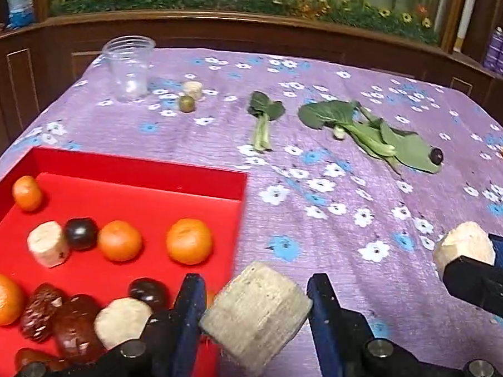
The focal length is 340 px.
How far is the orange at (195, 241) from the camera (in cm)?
25.9
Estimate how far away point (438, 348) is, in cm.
21.7
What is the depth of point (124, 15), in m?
1.133
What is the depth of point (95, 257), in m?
0.252
